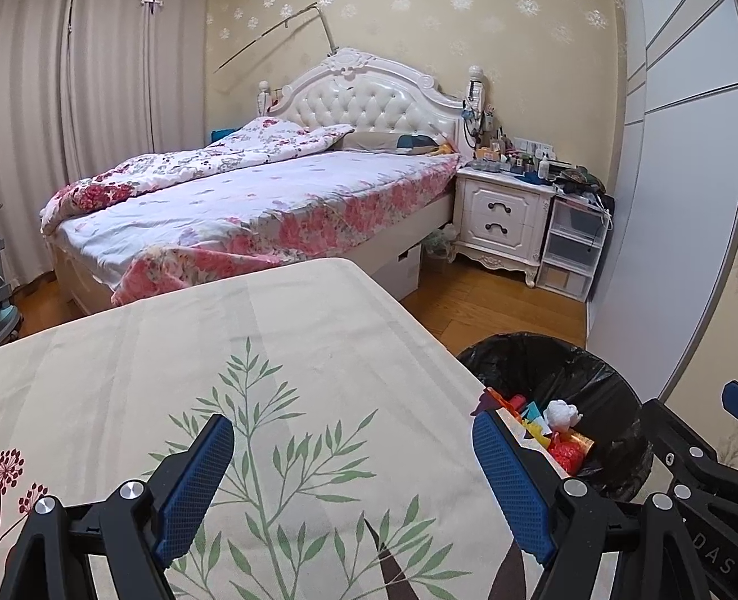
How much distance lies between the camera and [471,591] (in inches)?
5.10

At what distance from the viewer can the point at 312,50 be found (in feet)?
7.247

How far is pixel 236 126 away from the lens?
2.882m

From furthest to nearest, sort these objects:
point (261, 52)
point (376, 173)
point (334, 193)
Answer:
1. point (261, 52)
2. point (376, 173)
3. point (334, 193)

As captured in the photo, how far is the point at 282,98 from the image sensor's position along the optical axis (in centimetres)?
248.2

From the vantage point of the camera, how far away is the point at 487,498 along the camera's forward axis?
18.2cm

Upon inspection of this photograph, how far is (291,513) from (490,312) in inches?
59.53

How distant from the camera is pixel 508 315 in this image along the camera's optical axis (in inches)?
60.43

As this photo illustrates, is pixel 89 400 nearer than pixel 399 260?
Yes

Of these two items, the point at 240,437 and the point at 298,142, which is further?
the point at 298,142

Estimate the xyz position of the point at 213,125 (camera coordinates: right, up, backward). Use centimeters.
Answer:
(-148.0, 173.3, -281.8)

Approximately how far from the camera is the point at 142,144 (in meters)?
2.245

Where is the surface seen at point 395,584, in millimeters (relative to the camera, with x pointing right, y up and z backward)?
(16, -149, -136)

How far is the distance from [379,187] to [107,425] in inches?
43.64

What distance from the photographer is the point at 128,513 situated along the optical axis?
5.1 centimetres

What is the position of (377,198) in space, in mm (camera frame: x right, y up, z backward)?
(30, 348, -1155)

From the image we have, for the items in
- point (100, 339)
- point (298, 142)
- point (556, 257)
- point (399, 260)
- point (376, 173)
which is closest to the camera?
point (100, 339)

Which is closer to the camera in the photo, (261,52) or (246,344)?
(246,344)

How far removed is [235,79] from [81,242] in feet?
9.006

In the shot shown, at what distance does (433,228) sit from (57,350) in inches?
64.67

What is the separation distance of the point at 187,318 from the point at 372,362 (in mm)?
217

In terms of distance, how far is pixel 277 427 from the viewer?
0.232 metres

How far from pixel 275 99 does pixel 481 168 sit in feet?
6.357
